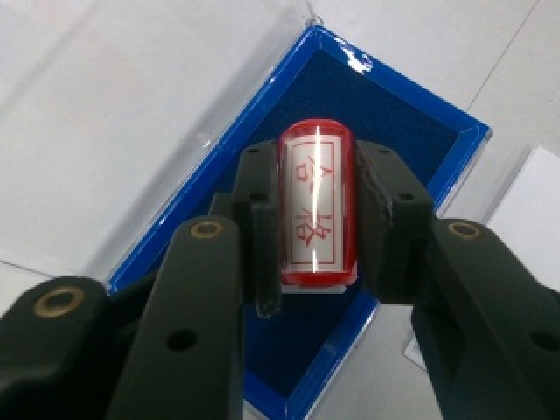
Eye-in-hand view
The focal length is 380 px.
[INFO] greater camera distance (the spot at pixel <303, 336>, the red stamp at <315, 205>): The spot at pixel <303, 336>.
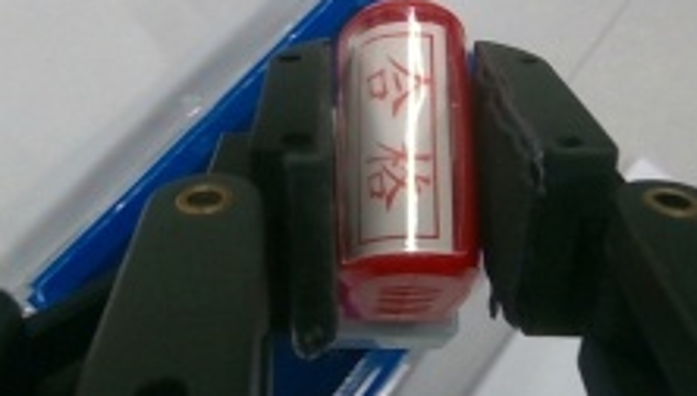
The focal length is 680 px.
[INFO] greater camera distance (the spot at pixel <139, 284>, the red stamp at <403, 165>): The red stamp at <403, 165>.
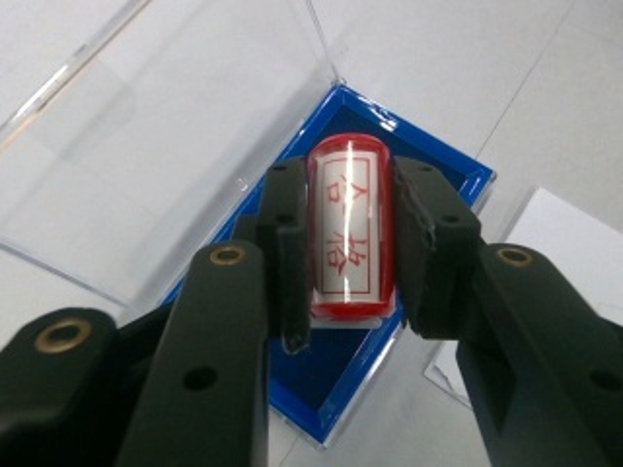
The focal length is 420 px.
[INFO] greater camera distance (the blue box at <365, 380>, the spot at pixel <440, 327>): The blue box at <365, 380>.
